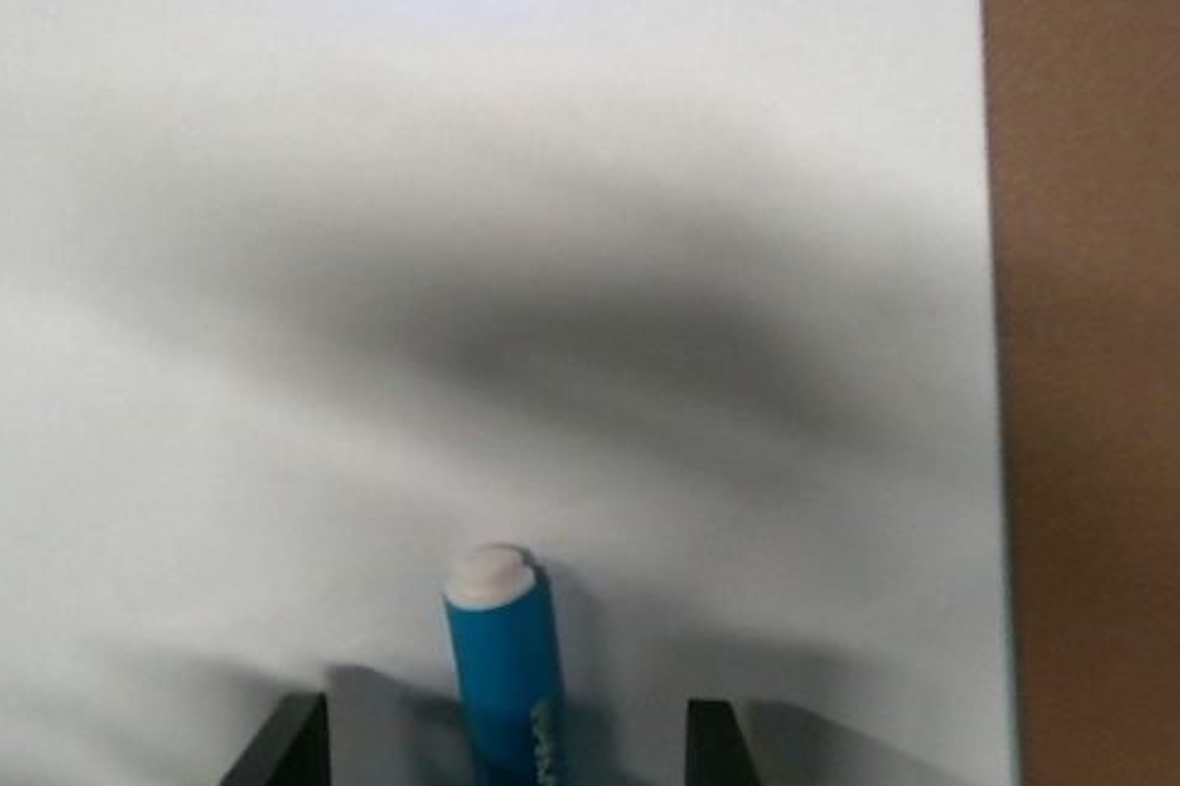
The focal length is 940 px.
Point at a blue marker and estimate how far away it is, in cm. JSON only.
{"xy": [496, 593], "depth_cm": 15.3}
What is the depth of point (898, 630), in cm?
15.7
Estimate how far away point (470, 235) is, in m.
0.150
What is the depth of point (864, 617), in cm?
15.7
